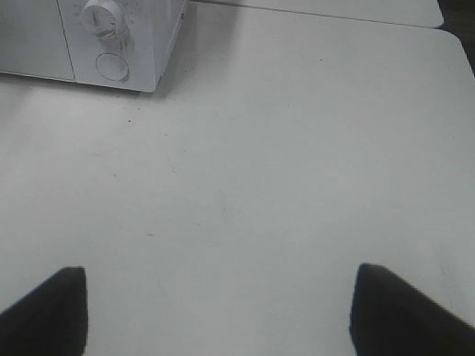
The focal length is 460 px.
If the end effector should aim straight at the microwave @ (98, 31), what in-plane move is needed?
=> Left: 11.2 cm, up: 4.7 cm
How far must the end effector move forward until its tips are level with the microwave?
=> Around 38.0 cm
